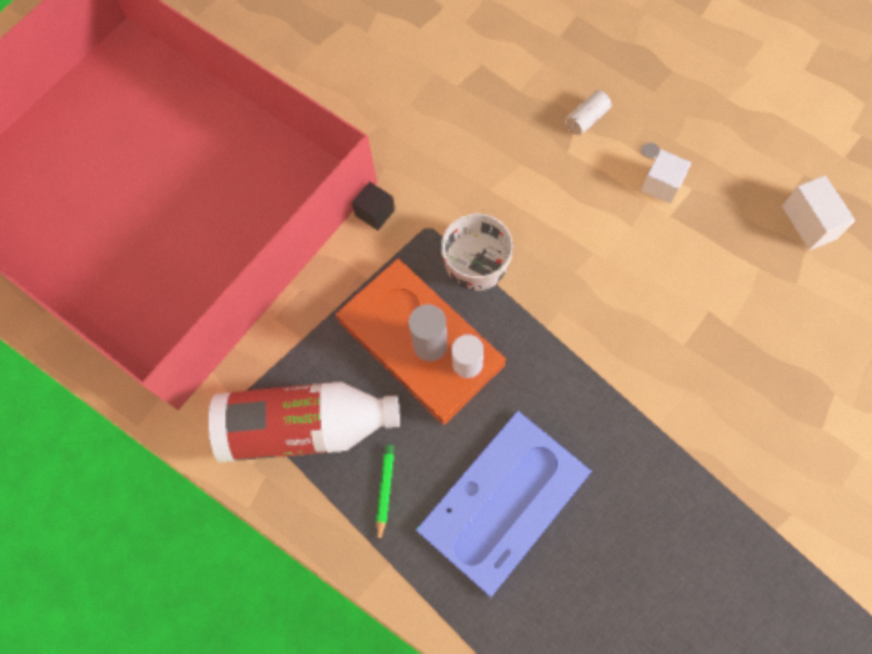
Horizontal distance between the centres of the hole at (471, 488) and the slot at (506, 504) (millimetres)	36
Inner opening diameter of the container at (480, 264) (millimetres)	70
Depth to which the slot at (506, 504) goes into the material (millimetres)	8
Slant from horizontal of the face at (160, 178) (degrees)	0
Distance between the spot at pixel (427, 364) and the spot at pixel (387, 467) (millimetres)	108
